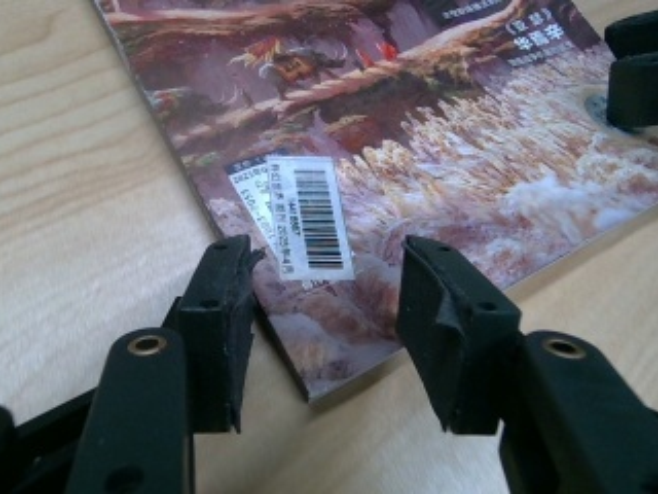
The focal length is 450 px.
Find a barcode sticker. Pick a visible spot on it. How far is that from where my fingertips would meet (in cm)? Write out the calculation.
Where the fingertips would meet: pixel (324, 273), depth ≈ 11.2 cm
Barcode sticker: pixel (307, 217), depth ≈ 10.4 cm
Forward = object depth - fingertip depth = 10.4 - 11.2 = -0.8 cm
Right of the fingertips ≈ -0.5 cm
Down from the fingertips ≈ -1.4 cm
Straight-line distance = √(forward² + right² + down²) = √((-0.8)² + (-0.5)² + (-1.4)²) = 1.7 cm
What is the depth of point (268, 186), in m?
0.108
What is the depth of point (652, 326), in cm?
12.7
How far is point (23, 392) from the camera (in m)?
0.091
